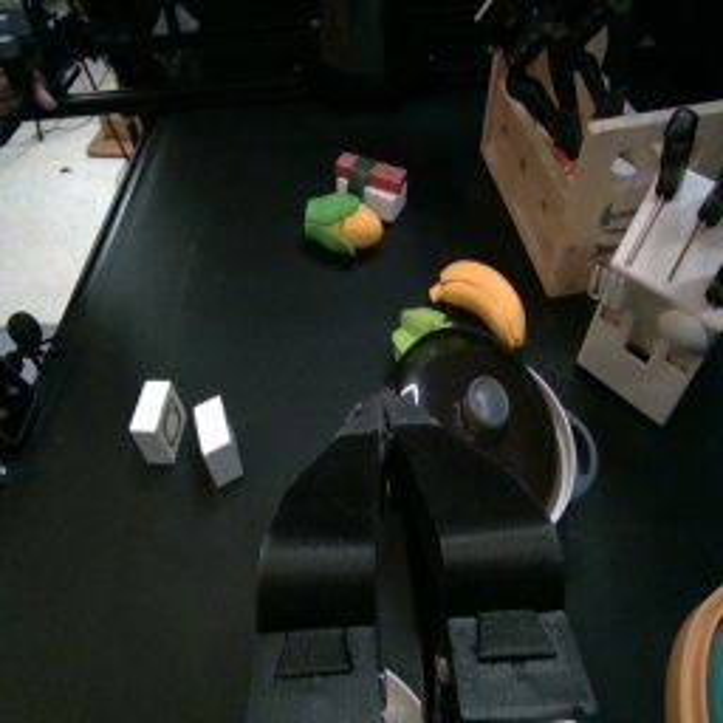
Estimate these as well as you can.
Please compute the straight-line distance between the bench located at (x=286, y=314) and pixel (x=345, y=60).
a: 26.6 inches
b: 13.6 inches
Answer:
b
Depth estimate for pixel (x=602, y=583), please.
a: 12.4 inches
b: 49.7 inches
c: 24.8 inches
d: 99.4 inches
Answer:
a
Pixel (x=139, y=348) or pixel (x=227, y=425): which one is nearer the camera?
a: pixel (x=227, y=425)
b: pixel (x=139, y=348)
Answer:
a
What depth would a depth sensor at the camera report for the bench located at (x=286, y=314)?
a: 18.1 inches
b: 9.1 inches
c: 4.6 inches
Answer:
a
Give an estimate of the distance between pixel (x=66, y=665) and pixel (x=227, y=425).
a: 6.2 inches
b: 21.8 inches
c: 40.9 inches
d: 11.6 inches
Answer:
a
